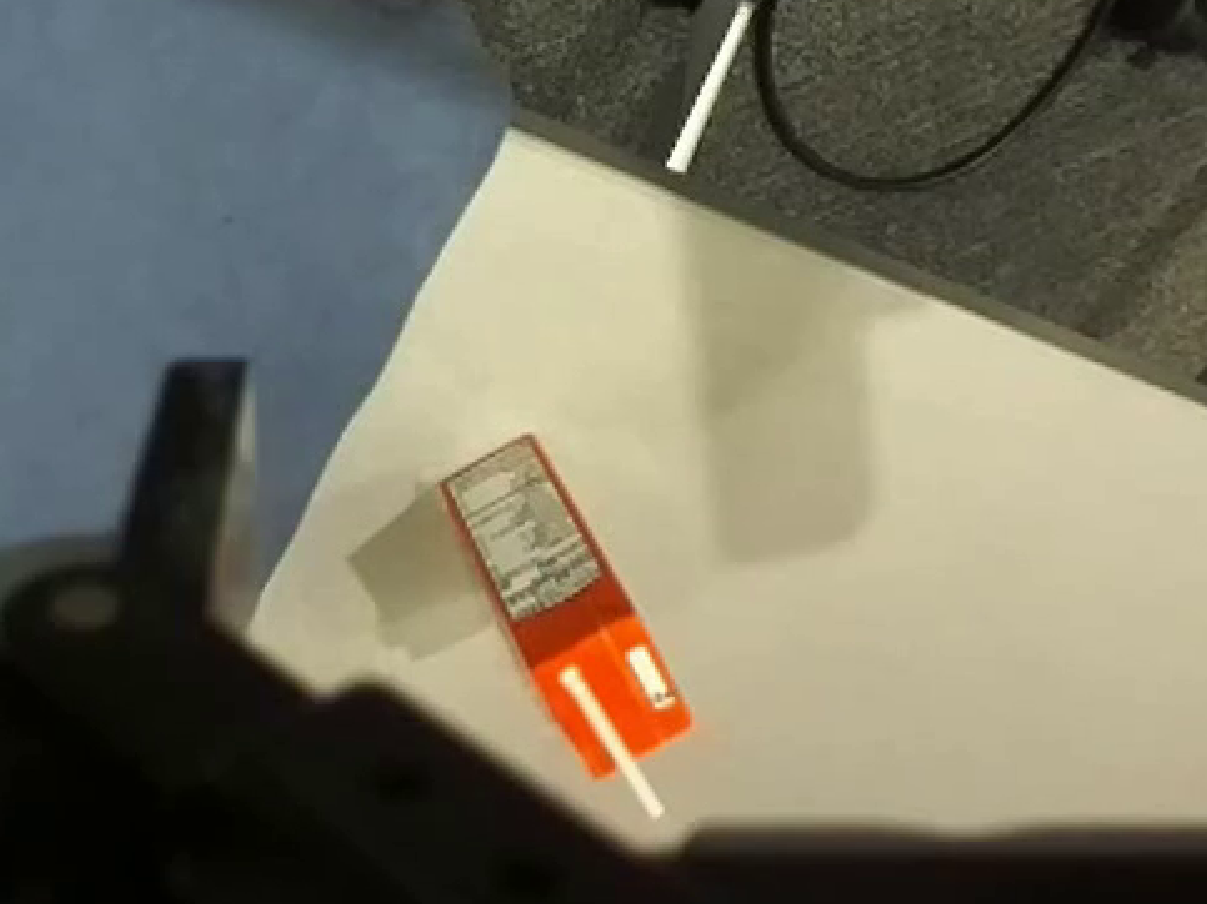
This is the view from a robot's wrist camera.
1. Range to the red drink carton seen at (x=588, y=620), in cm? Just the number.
48.2
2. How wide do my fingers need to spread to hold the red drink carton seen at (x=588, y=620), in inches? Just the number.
1.3
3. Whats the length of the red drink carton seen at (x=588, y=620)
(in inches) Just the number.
3.8
